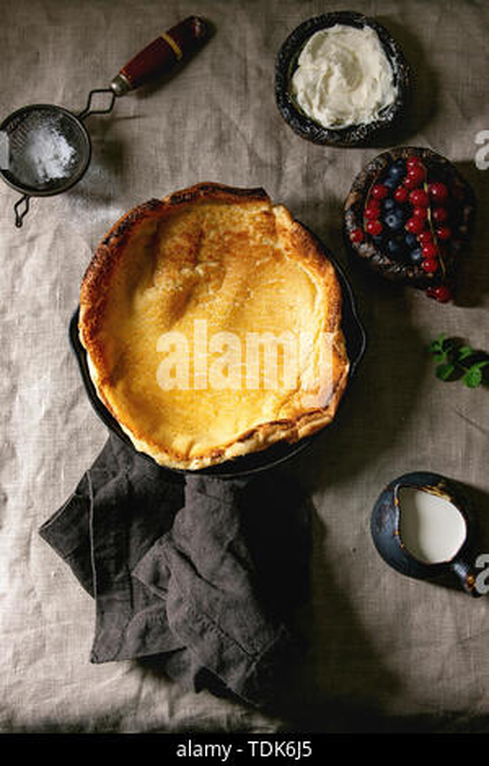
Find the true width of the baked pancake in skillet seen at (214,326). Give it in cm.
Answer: 22.2 cm.
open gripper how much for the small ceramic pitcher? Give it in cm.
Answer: 8.6 cm.
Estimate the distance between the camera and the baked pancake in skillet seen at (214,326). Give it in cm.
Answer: 97.2 cm.
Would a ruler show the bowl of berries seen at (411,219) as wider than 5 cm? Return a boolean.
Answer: True
